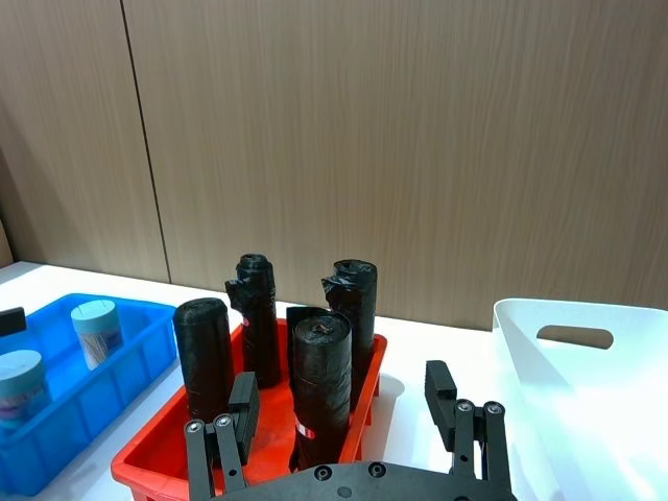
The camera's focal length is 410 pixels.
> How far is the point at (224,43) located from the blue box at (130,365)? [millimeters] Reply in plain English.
Roughly 450 mm.
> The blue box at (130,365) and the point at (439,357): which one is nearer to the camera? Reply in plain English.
The blue box at (130,365), by the look of it.
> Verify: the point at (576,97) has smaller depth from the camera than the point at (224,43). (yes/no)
yes
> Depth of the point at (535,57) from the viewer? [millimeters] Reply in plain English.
Approximately 469 mm.
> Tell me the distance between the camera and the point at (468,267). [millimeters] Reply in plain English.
583 mm or so.
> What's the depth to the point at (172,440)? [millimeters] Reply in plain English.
I'd estimate 368 mm.
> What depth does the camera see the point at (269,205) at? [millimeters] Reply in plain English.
Maybe 651 mm.
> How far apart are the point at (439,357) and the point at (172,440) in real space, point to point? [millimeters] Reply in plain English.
Close to 343 mm.
